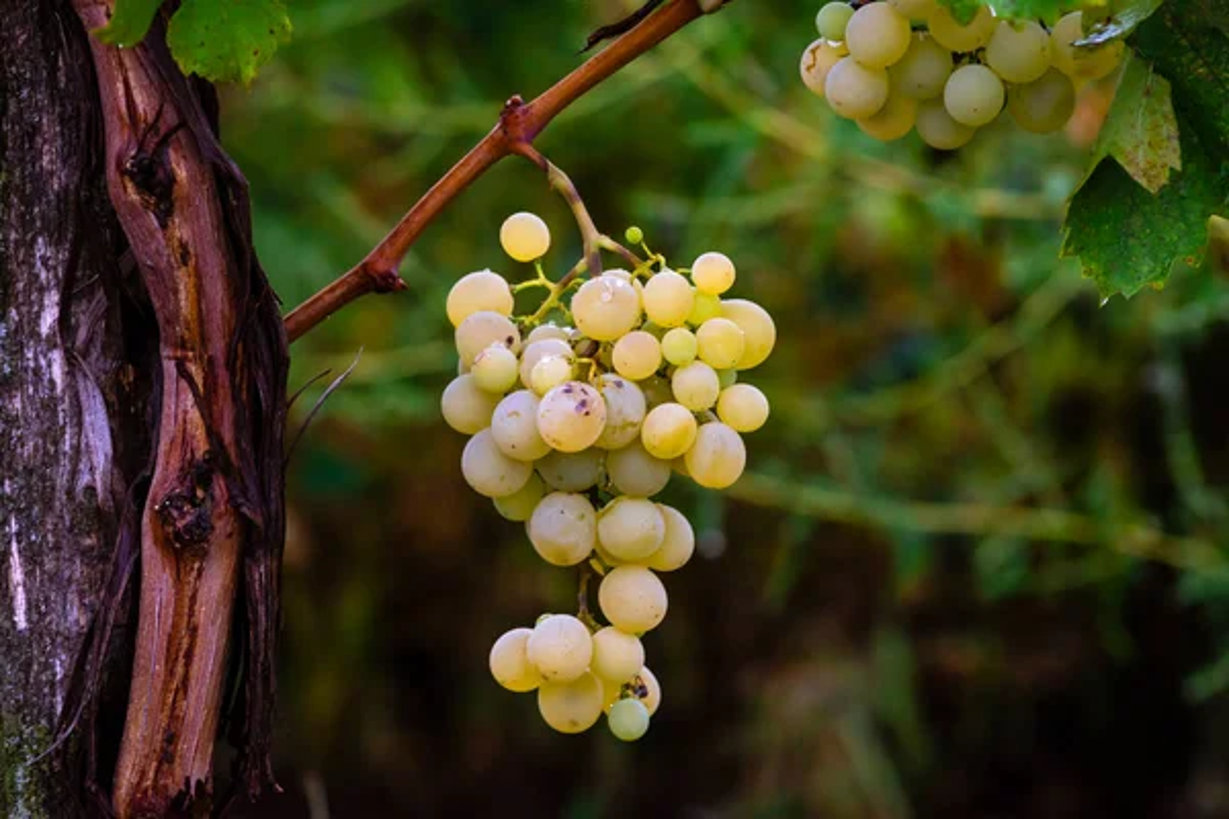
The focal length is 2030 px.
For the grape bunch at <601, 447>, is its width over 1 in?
yes
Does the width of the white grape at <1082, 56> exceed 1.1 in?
no
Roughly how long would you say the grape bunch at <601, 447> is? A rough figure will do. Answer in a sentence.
The longest measurement of the grape bunch at <601, 447> is around 5 in.
